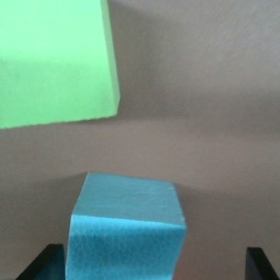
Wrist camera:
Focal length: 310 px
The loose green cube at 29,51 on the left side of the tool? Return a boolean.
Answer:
true
